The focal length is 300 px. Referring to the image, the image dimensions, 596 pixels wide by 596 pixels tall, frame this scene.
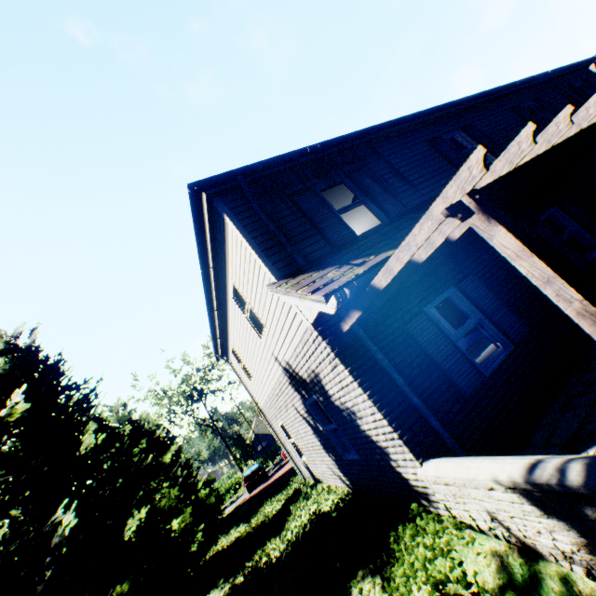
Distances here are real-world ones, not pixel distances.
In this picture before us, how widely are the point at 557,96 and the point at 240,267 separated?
1510 cm

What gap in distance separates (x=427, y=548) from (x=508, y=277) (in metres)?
5.44

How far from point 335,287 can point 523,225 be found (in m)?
6.55

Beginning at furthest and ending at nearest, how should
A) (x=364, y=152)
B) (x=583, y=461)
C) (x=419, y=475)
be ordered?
(x=364, y=152) → (x=419, y=475) → (x=583, y=461)

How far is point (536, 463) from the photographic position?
2.77m

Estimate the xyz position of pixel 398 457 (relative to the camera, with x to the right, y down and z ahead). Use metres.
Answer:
(1.62, 2.59, 4.83)

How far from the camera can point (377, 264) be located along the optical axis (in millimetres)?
4395

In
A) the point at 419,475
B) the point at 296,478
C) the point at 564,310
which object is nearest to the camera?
the point at 564,310

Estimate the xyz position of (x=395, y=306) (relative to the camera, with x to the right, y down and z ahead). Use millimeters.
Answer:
(1817, 165, 5562)

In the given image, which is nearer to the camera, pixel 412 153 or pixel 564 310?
pixel 564 310

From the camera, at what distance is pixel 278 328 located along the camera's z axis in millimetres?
6504

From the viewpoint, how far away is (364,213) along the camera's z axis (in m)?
11.6

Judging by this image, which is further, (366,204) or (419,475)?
(366,204)

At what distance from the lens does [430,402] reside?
4.86 m

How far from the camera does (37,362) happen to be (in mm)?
10023

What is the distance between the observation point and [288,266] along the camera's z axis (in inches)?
220

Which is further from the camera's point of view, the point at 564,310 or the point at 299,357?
the point at 299,357

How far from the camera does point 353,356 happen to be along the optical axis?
16.4 ft

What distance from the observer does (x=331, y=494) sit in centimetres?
859

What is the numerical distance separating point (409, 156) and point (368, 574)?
903cm

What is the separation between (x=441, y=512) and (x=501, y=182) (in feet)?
15.4

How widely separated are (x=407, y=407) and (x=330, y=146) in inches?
230

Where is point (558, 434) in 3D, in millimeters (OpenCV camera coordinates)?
(3804, 1994, 4355)
